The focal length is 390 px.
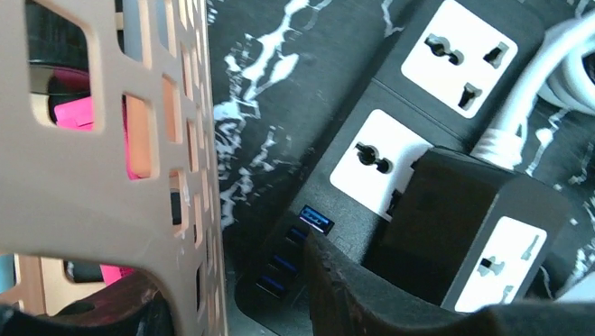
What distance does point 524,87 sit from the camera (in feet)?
0.568

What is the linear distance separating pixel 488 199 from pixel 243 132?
0.335 feet

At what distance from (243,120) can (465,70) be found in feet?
0.325

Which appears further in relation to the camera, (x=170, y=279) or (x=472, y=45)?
(x=472, y=45)

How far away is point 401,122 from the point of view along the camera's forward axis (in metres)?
0.173

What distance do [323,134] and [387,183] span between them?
0.036 m

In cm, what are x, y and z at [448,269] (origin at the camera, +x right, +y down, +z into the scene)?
(5.3, 3.6, 14.2)

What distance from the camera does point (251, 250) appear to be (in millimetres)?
177

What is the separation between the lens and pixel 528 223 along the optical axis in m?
0.150

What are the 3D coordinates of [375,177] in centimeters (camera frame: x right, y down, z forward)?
(3.3, 0.4, 17.1)

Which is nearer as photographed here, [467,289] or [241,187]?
[467,289]

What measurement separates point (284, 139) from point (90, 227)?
5.25 inches

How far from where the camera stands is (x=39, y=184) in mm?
42

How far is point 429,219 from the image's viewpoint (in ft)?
0.497

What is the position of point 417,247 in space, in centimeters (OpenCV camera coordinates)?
(4.6, 3.1, 15.2)

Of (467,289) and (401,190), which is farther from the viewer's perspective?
(401,190)

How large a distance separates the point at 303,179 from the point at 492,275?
0.268ft

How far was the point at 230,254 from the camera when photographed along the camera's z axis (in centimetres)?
17.6

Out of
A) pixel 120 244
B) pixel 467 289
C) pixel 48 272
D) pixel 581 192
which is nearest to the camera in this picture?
pixel 120 244

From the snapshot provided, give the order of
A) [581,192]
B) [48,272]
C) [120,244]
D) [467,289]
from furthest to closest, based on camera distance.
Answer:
1. [581,192]
2. [48,272]
3. [467,289]
4. [120,244]

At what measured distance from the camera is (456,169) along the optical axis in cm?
15.0

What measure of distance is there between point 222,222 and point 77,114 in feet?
0.250

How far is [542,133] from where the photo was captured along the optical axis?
0.191 meters
